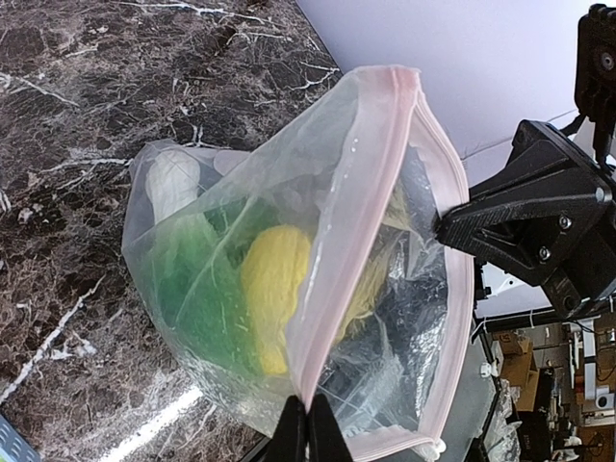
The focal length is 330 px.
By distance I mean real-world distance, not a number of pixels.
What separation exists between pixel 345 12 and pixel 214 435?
80.1 centimetres

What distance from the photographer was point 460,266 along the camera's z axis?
0.501 ft

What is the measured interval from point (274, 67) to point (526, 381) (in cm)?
357.4

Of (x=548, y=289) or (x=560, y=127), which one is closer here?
(x=548, y=289)

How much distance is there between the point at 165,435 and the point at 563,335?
478.4 cm

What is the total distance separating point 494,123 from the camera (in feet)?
1.79

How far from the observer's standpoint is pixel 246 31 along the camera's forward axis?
48.0 centimetres

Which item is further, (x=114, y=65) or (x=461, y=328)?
(x=114, y=65)

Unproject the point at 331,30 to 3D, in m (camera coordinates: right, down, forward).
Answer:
(0.073, -0.464, 0.661)

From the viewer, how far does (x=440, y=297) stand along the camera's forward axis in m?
0.15

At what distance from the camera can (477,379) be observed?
69.7 centimetres

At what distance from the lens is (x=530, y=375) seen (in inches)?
103.98

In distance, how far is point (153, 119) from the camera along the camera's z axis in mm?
341

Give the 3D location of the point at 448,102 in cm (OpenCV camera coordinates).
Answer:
(29.9, -26.2, 58.6)

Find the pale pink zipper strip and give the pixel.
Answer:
[366, 192]

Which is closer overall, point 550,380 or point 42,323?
point 42,323

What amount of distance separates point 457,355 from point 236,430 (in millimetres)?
264

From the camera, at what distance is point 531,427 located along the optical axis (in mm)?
2368
